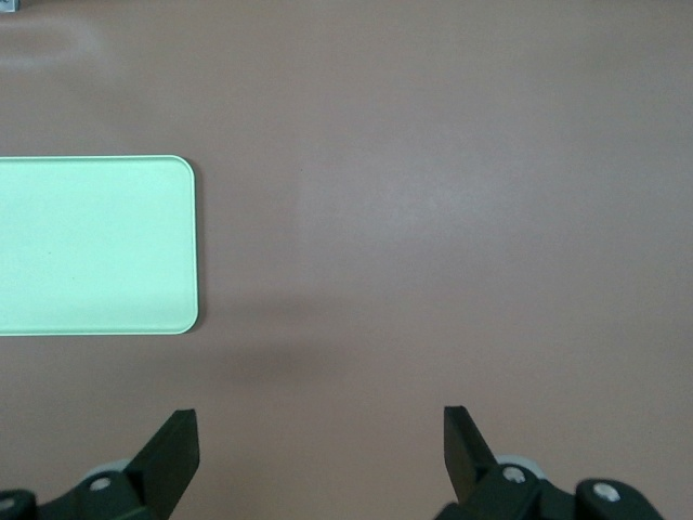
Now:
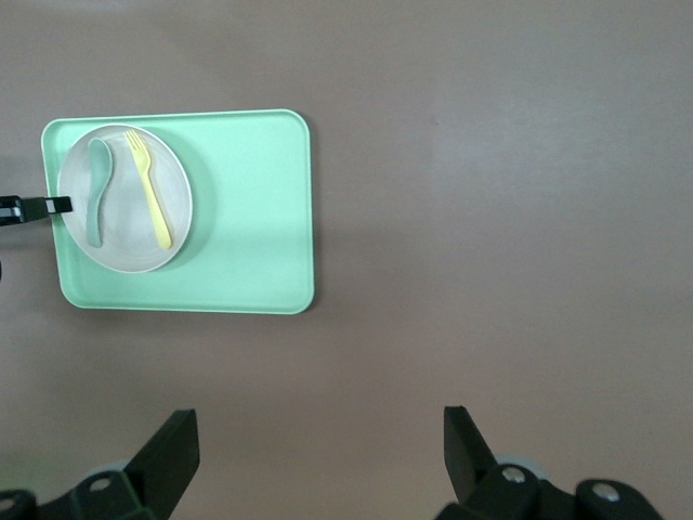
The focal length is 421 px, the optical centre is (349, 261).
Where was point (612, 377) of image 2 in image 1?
[454, 379]
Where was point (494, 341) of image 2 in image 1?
[357, 353]
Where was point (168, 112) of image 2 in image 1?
[67, 154]
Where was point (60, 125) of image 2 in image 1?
out of view
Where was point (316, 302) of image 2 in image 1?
[201, 323]
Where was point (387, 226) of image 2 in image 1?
[262, 255]
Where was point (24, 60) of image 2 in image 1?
out of view
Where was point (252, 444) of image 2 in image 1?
hidden
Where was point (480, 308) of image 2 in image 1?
[343, 323]
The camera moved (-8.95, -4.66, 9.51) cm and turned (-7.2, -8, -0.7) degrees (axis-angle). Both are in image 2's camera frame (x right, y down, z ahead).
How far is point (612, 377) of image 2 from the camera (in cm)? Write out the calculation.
In image 1: (454, 379)
Lens distortion: small
With the camera's turn undone = (454, 379) rotated by (7.2, 8, 0.7) degrees = (514, 329)
Disparity in x = 514 - 612 = -98 px
Pixels from centre = 514 - 349 = 165 px
Depth = (focal length * move right - pixels from centre * move ahead) / disparity = (421 * (-8.95) - 165 * 9.51) / (-98) = (-3767.95 - 1569.15) / (-98) = -5337.1 / (-98) = 54.5 cm
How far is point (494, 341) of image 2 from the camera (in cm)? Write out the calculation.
In image 1: (357, 353)
Lens distortion: small
With the camera's turn undone = (357, 353) rotated by (7.2, 8, 0.7) degrees = (415, 300)
Disparity in x = 415 - 494 = -79 px
Pixels from centre = 415 - 349 = 66 px
Depth = (focal length * move right - pixels from centre * move ahead) / disparity = (421 * (-8.95) - 66 * 9.51) / (-79) = (-3767.95 - 627.66) / (-79) = -4395.61 / (-79) = 55.6 cm
